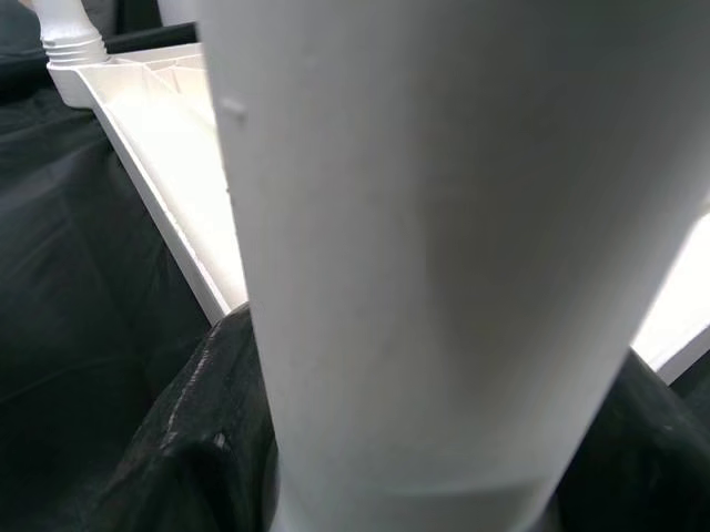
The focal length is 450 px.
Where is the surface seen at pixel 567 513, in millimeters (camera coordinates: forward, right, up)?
(60, 29, -34)

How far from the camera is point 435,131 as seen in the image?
45 millimetres

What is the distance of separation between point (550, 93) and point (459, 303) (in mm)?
25

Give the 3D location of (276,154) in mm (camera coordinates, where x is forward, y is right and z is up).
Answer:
(52, -9, 12)

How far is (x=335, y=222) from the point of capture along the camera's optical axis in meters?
0.05

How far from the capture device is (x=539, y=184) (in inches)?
1.85

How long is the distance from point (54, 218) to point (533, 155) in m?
0.27

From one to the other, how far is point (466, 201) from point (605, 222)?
0.053 feet

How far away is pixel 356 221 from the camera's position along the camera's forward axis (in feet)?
0.17

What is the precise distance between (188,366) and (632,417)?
61 mm

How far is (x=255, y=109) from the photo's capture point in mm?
51

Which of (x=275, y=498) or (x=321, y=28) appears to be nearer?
(x=321, y=28)

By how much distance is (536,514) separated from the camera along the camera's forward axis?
6.1cm

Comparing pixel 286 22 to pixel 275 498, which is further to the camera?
pixel 275 498

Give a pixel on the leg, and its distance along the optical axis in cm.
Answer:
(444, 245), 5.0 cm

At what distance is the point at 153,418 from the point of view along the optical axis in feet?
0.19

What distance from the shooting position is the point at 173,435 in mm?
56
